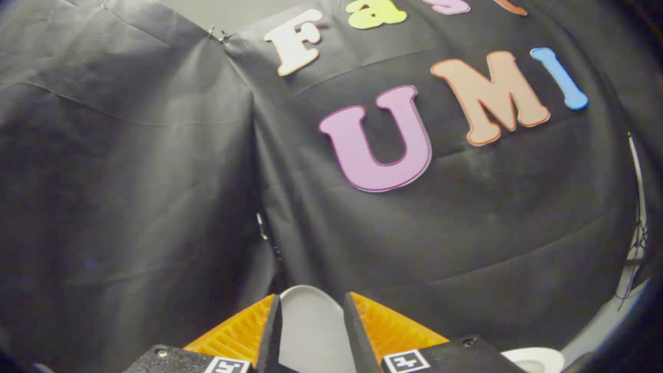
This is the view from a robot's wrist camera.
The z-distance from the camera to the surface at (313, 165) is 75.6 cm.
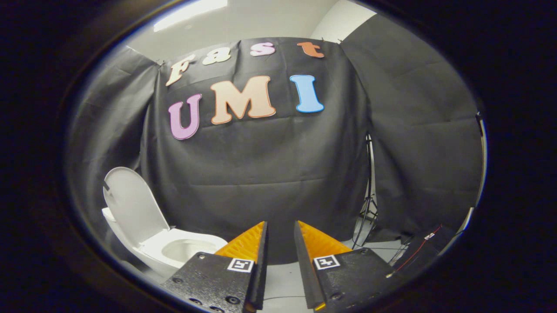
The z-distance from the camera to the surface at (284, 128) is 71.4 cm.
